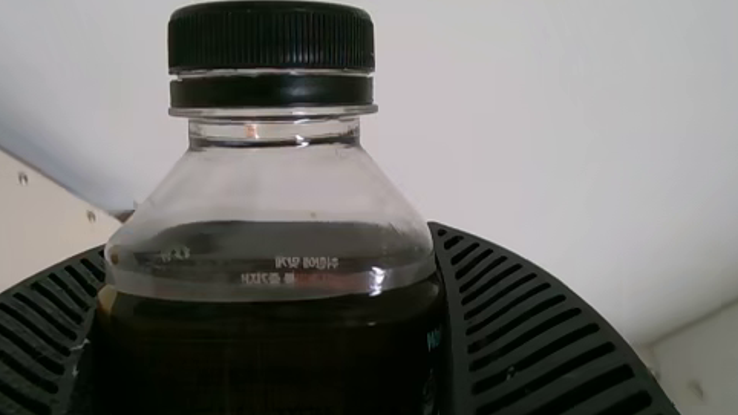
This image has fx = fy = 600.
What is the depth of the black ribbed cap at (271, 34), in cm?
9.9
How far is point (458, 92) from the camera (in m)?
0.62
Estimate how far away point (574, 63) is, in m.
0.60
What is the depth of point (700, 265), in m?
1.03
